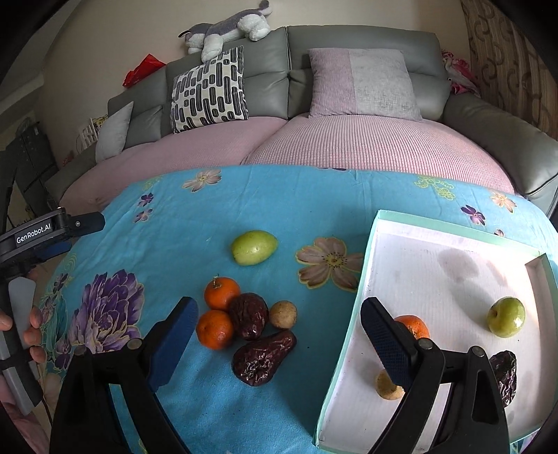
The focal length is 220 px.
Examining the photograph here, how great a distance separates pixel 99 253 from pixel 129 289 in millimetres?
155

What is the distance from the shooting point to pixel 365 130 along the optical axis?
1.551 feet

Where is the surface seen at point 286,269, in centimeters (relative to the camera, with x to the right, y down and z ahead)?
(0.9, 3.1, 22.5)

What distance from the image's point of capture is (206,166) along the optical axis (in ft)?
1.687

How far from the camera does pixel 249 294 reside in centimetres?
17.8

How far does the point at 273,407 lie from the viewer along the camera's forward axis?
4.98 inches

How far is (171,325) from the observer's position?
0.262ft

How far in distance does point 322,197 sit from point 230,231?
137 millimetres

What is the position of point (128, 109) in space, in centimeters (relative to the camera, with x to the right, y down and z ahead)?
(-100.6, -87.8, 97.1)

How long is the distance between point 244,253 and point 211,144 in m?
0.511

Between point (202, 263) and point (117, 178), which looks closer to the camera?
point (202, 263)

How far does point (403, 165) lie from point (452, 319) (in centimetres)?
32.3

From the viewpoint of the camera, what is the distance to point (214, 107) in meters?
0.730

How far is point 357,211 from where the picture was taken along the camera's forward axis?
268mm

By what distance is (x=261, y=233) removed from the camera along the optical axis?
0.231 meters

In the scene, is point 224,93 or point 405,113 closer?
point 405,113

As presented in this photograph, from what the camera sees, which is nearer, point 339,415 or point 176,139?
point 339,415

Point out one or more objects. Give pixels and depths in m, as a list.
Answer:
- yellow-green fruit (254,247): 0.220 m
- white tray (369,251): 0.182 m
- turquoise cloth (307,209): 0.287 m
- tan small fruit (282,314): 0.164 m
